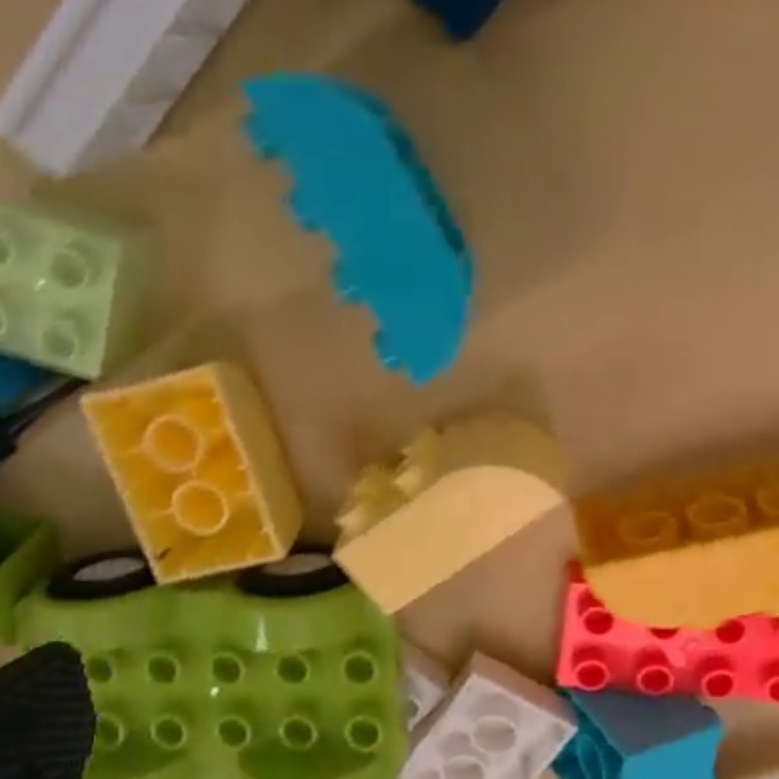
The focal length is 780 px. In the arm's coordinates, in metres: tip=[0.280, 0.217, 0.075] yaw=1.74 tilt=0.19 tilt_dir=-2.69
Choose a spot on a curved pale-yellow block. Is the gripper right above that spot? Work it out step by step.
Curved pale-yellow block: pixel (450, 506)
Going straight down, the gripper lands at: (482, 474)
Offset right in the image ≈ -0.007 m
Offset up in the image ≈ -0.007 m
Image right, in the arm's axes = (cos(yaw), sin(yaw)) = (cos(1.74), sin(1.74)) = (-0.168, 0.986)
Image up, in the arm's axes = (-sin(yaw), cos(yaw)) = (-0.986, -0.168)
Move = offset right × image right + offset up × image up = -0.007 × (-0.168, 0.986) + (-0.007) × (-0.986, -0.168) = (0.008, -0.006) m
Target = tip + move = (0.280, 0.217) + (0.008, -0.006) = (0.288, 0.211) m
Length of the move = √(0.008² + (-0.006)²) = 0.010 m
Lined up (within 0.02 m)? 0.010 < 0.02, so yes
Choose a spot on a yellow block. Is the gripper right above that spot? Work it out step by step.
Yellow block: pixel (196, 472)
Going straight down, the gripper lands at: (482, 474)
Offset right in the image ≈ -0.066 m
Offset up in the image ≈ -0.005 m
Image right, in the arm's axes = (cos(yaw), sin(yaw)) = (cos(1.74), sin(1.74)) = (-0.168, 0.986)
Image up, in the arm's axes = (-sin(yaw), cos(yaw)) = (-0.986, -0.168)
Move = offset right × image right + offset up × image up = -0.066 × (-0.168, 0.986) + (-0.005) × (-0.986, -0.168) = (0.016, -0.064) m
Target = tip + move = (0.280, 0.217) + (0.016, -0.064) = (0.296, 0.153) m
Length of the move = √(0.016² + (-0.064)²) = 0.066 m
Lined up (within 0.02 m)? 0.066 ≥ 0.02, so no
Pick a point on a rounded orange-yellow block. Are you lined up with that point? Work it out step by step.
Rounded orange-yellow block: pixel (728, 538)
Going straight down, the gripper lands at: (482, 474)
Offset right in the image ≈ 0.051 m
Offset up in the image ≈ -0.015 m
Image right, in the arm's axes = (cos(yaw), sin(yaw)) = (cos(1.74), sin(1.74)) = (-0.168, 0.986)
Image up, in the arm's axes = (-sin(yaw), cos(yaw)) = (-0.986, -0.168)
Move = offset right × image right + offset up × image up = 0.051 × (-0.168, 0.986) + (-0.015) × (-0.986, -0.168) = (0.006, 0.053) m
Target = tip + move = (0.280, 0.217) + (0.006, 0.053) = (0.286, 0.270) m
Length of the move = √(0.006² + 0.053²) = 0.053 m
Lined up (within 0.02 m)? 0.053 ≥ 0.02, so no
